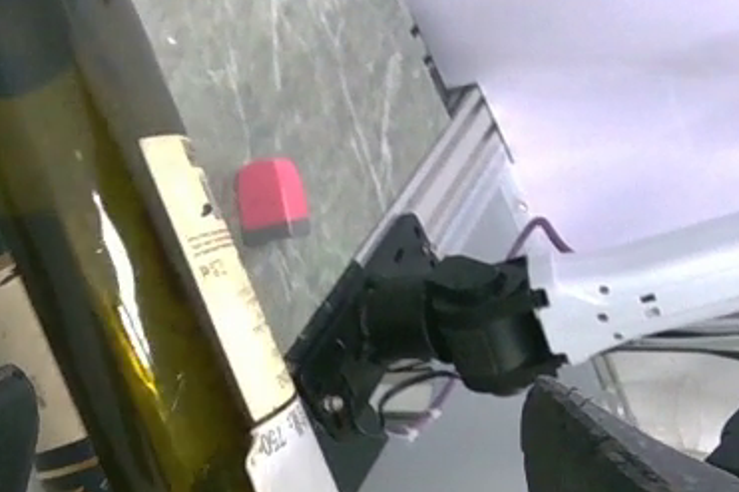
Were the wrist camera rolled upside down about its lens axis, would the small red block at (271, 194) show up to the left or right of the wine bottle at (68, 257)?
Answer: Left
If the wine bottle at (68, 257) and the small red block at (271, 194) swapped places, would the wine bottle at (68, 257) end up closer to the camera than it is now?
Answer: No
From the camera's view, which way should the wine bottle at (68, 257) be slid if it is meant to get closer to the small red block at (271, 194) sideways: left or right?
Answer: Right
